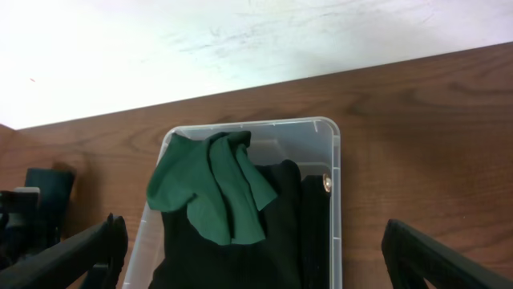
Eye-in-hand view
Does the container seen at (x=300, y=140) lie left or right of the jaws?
Right

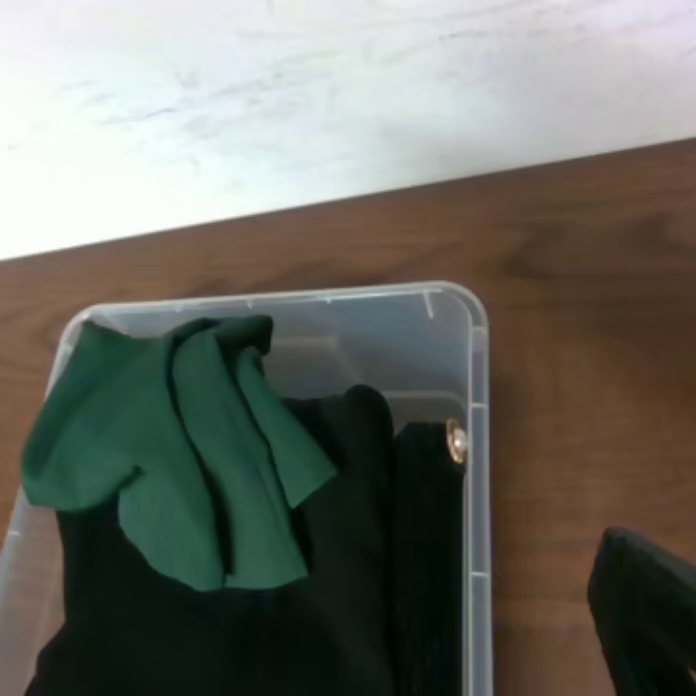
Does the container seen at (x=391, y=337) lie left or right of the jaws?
Right

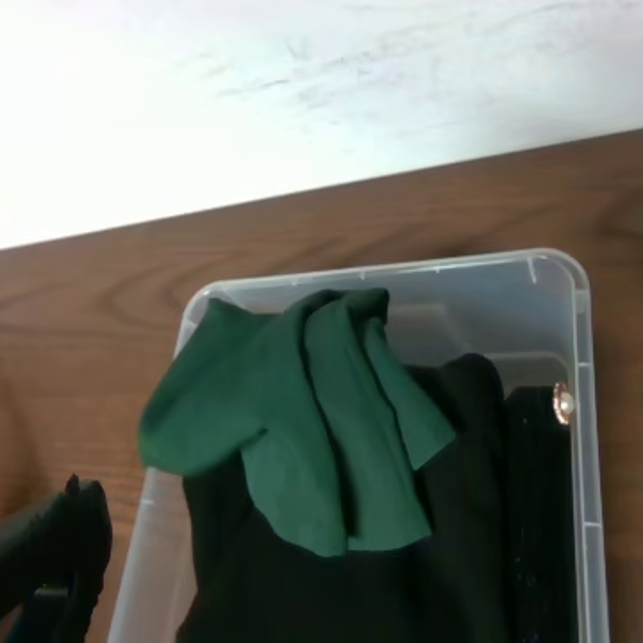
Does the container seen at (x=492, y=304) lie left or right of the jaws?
Right

